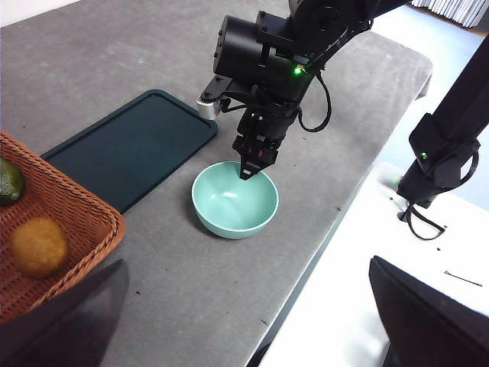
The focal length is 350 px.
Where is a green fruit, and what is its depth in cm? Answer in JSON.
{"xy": [8, 182], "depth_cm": 43.7}
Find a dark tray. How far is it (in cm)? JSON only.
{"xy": [126, 144], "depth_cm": 57.0}
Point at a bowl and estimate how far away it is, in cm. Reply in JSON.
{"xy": [236, 200], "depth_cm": 52.3}
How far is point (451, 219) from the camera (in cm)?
56.7
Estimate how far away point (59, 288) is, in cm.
35.9
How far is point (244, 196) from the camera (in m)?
0.523
